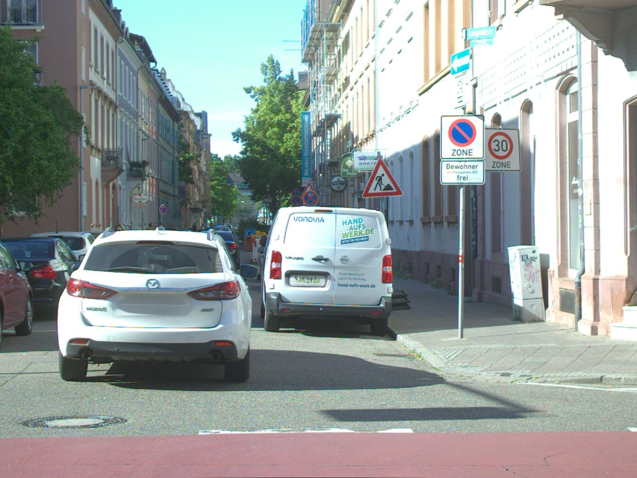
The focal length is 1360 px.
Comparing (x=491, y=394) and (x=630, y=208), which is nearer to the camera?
(x=491, y=394)

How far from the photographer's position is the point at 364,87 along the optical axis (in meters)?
58.7

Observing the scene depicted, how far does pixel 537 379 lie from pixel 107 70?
166 feet

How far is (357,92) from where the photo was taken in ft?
209

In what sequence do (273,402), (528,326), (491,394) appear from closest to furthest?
1. (273,402)
2. (491,394)
3. (528,326)

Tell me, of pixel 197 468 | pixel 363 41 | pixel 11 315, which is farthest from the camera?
pixel 363 41

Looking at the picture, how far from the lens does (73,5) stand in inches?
2165

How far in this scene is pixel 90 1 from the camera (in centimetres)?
5529

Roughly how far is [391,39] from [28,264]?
29.3m

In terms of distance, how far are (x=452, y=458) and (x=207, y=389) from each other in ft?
14.4

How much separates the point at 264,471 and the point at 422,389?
513 cm

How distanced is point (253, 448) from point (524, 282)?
50.2ft

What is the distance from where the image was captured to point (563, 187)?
20384 millimetres

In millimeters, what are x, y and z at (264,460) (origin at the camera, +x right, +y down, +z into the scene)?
(-334, 1350, 8368)

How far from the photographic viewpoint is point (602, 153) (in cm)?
1754

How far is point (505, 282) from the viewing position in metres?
25.4

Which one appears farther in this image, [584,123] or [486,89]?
[486,89]

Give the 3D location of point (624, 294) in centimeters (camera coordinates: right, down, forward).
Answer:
(387, 69, 1729)

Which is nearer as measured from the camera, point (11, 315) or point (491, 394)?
point (491, 394)

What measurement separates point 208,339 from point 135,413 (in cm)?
140

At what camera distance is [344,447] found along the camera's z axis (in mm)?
8817

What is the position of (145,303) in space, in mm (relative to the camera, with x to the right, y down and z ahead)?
(-1534, 571, 12095)

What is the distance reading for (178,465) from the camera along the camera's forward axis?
8281 millimetres
